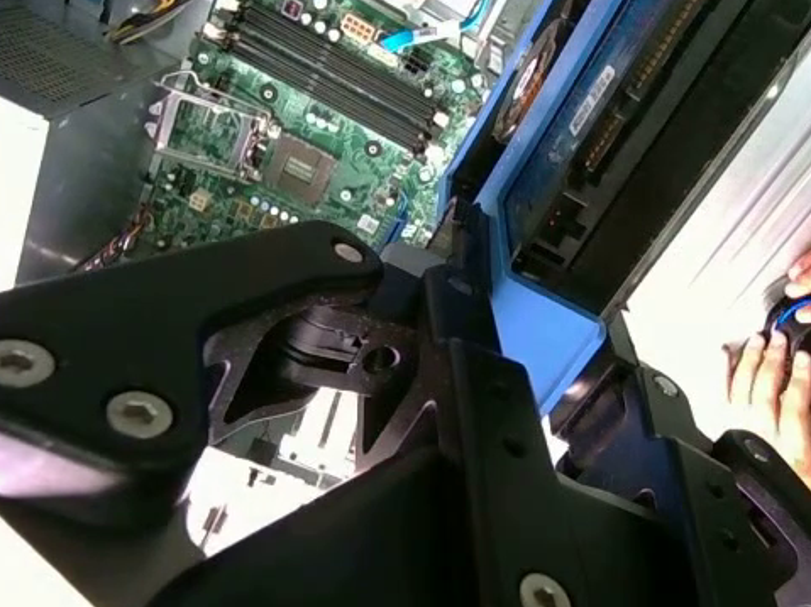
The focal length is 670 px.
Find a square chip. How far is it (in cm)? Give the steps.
Location: (298, 169)
Edge pixels: (272, 156), (328, 184)
Size in the image = √((328 − 272)² + (184 − 156)²) = 63 px
Physical size ≈ 4.1 cm
Depth = focal length × physical size / size in the image = 670 × 4.1 / 63 = 43.6 cm
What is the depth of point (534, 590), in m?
0.066
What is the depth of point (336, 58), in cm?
41.4
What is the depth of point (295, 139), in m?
0.442
